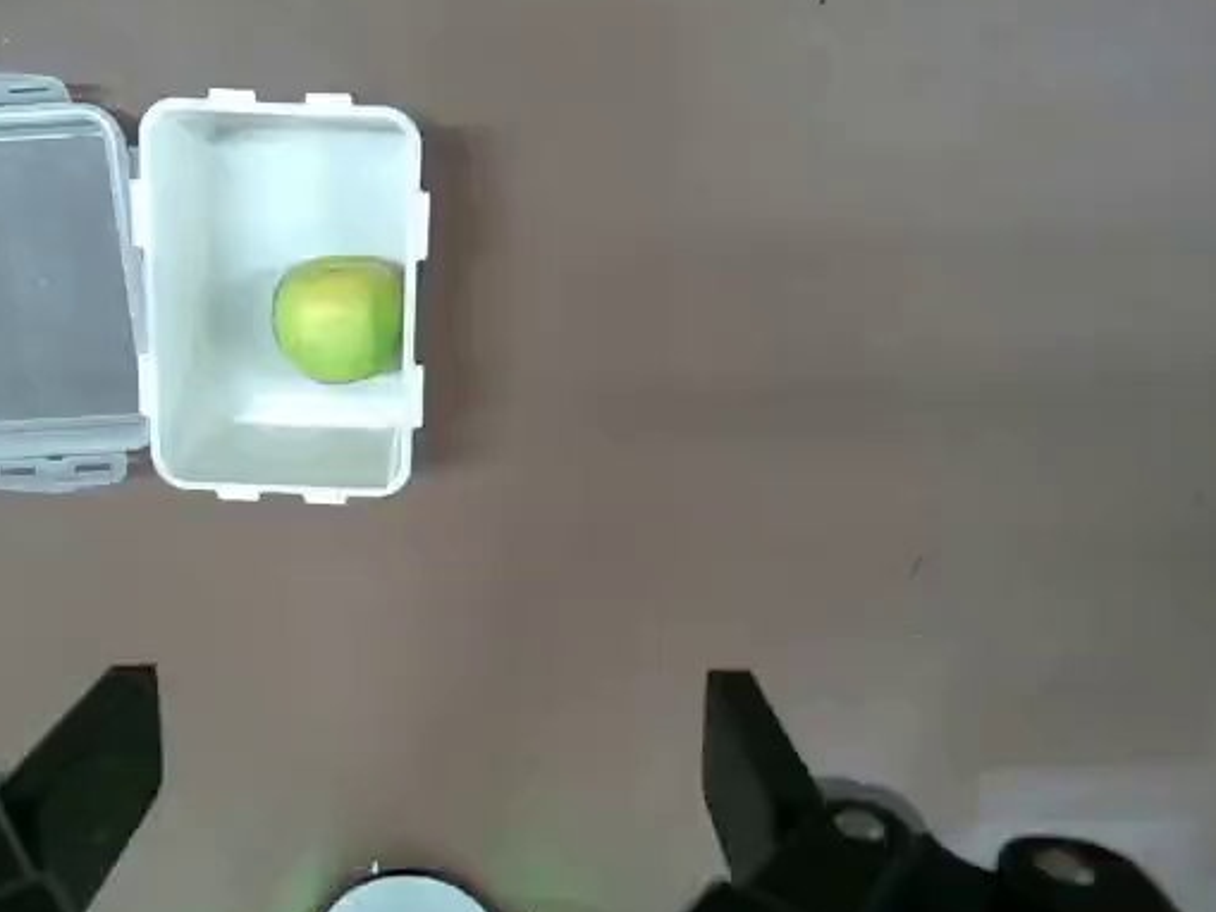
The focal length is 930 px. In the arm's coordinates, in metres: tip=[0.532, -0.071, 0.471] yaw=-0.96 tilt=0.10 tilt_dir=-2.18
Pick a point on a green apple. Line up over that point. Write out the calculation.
Green apple: pixel (338, 321)
Going straight down, the gripper lands at: (462, 306)
Gap right in the image ≈ -0.067 m
Gap up in the image ≈ 0.007 m
Image right, in the arm's axes = (cos(yaw), sin(yaw)) = (cos(-0.96), sin(-0.96)) = (0.574, -0.819)
Image up, in the arm's axes = (-sin(yaw), cos(yaw)) = (0.819, 0.574)
Move = gap right * image right + gap up * image up = -0.067 * (0.574, -0.819) + 0.007 * (0.819, 0.574) = (-0.033, 0.059) m
Target = tip + move = (0.532, -0.071) + (-0.033, 0.059) = (0.499, -0.012) m
Distance to move = sqrt((-0.033)^2 + 0.059^2) = 0.068 m
Already lined up (within 0.02 m)? 0.068 >= 0.02, so no
